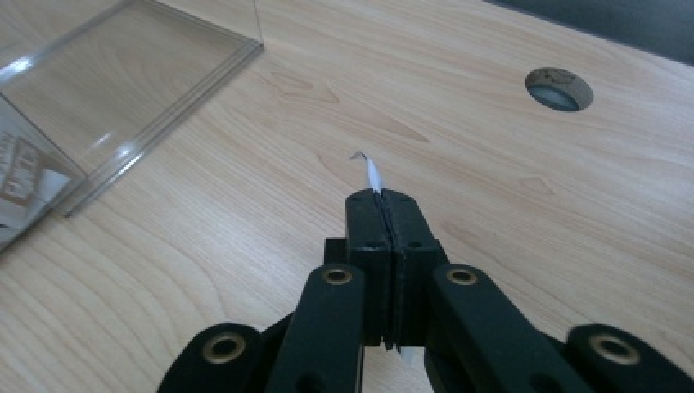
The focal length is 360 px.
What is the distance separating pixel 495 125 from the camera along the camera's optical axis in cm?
25.0

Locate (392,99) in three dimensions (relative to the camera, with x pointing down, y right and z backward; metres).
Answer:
(-0.072, 0.034, -0.263)

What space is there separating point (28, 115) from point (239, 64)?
15.3 cm

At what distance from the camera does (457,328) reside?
6.1 cm

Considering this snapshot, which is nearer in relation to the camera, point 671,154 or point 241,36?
point 671,154

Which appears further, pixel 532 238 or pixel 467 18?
pixel 467 18

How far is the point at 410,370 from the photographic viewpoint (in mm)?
167

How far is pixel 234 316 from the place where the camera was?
17.9 centimetres

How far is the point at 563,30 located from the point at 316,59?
0.218 metres

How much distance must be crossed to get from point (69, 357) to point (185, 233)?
0.077 m

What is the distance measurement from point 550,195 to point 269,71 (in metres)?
0.219

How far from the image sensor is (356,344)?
0.180ft

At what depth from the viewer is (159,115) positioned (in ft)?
0.828

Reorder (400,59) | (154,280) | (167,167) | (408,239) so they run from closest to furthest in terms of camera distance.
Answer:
(408,239) < (154,280) < (167,167) < (400,59)

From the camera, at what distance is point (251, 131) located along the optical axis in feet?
0.804

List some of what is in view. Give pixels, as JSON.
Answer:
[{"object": "thin white packet", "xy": [372, 174]}]

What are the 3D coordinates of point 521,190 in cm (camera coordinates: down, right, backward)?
(-0.3, 10.9, -22.1)

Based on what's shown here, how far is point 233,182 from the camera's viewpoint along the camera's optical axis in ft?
0.730
